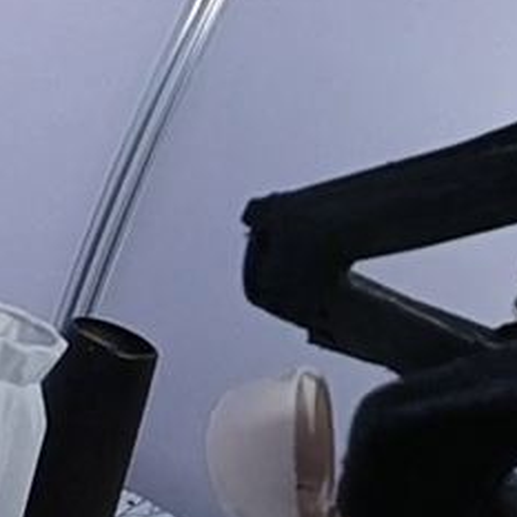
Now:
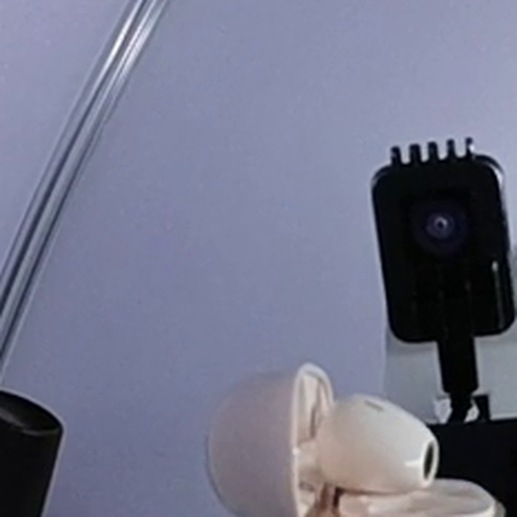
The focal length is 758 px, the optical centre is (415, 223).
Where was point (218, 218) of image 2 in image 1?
[310, 156]
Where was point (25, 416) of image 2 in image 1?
[120, 341]
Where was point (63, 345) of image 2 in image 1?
[156, 286]
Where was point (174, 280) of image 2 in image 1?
hidden
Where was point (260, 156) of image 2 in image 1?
[351, 93]
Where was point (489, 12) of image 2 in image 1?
out of view
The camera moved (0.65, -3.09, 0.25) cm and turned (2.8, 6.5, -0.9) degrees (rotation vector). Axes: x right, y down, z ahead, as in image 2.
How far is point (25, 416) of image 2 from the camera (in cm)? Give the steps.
Same point in image 1: (120, 341)
Lens distortion: too large to triangulate
Estimated depth ≈ 49.5 cm
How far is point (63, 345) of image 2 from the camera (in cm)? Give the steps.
Same point in image 1: (156, 286)
Lens distortion: too large to triangulate
Estimated depth ≈ 77.8 cm
